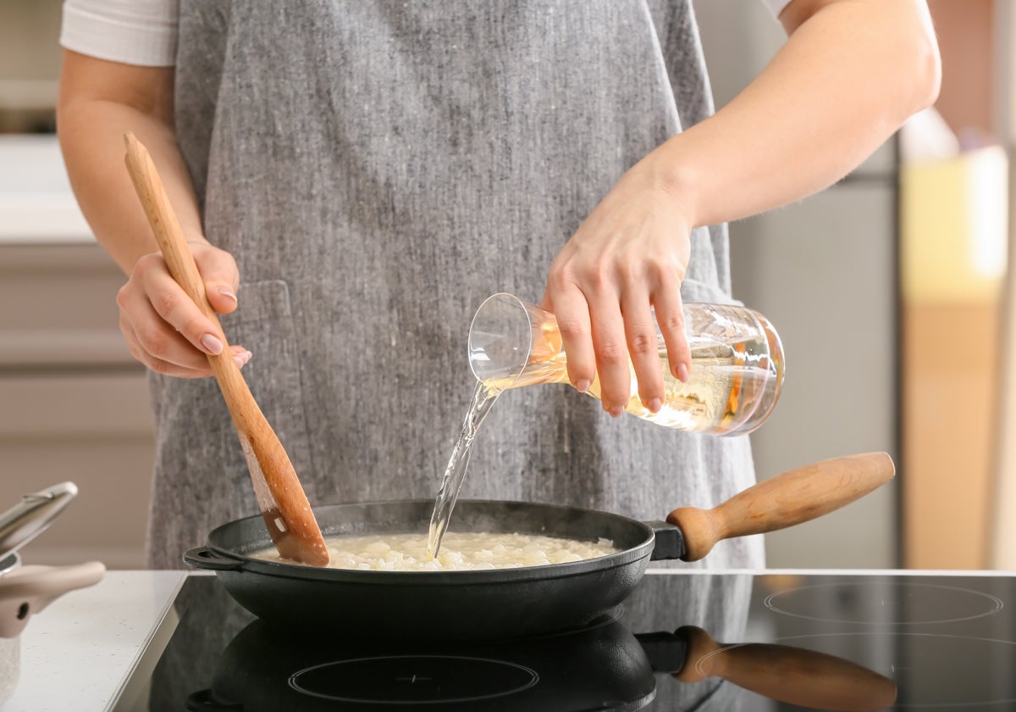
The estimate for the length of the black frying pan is 39.4 centimeters.
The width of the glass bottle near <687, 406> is 7.9 centimeters.
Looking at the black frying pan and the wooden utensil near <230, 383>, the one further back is the wooden utensil.
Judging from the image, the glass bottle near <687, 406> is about 20.2 centimeters long.
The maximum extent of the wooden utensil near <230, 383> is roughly 28.7 centimeters.
